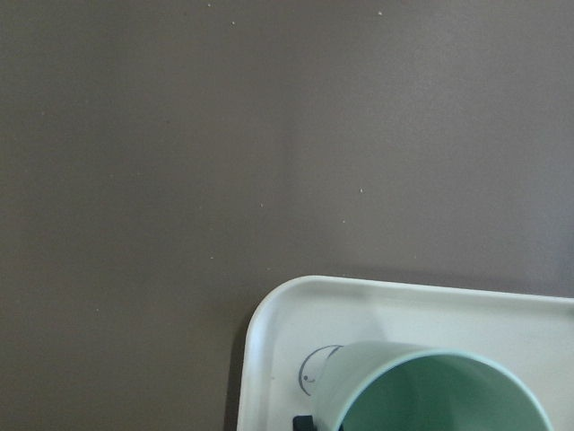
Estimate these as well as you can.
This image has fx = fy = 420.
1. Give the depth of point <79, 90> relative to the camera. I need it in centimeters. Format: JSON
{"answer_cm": 22.6}
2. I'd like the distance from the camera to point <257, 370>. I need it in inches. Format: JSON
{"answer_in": 8.4}
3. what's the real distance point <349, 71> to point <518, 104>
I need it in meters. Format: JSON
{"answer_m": 0.105}
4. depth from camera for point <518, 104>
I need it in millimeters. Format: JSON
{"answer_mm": 250}
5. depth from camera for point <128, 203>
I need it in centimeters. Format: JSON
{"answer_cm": 22.2}
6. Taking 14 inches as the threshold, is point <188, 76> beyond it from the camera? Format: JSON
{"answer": false}
